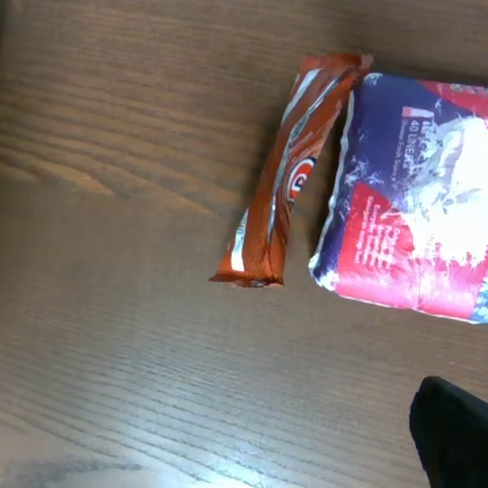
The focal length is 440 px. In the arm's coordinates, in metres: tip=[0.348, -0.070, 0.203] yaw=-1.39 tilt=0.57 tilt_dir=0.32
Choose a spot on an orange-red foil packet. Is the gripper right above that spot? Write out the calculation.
Orange-red foil packet: at (252, 265)
Spot straight below the gripper: (226, 327)
Gap right in the image ≈ 0.018 m
Gap up in the image ≈ 0.041 m
Image right, in the arm's axes = (cos(yaw), sin(yaw)) = (cos(-1.39), sin(-1.39)) = (0.180, -0.984)
Image up, in the arm's axes = (-sin(yaw), cos(yaw)) = (0.984, 0.180)
Move = gap right × image right + gap up × image up = 0.018 × (0.180, -0.984) + 0.041 × (0.984, 0.180) = (0.044, -0.010) m
Target = tip + move = (0.348, -0.070) + (0.044, -0.010) = (0.392, -0.080) m
Distance to move = √(0.044² + (-0.010)²) = 0.045 m
Lined up (within 0.02 m)? 0.045 ≥ 0.02, so no
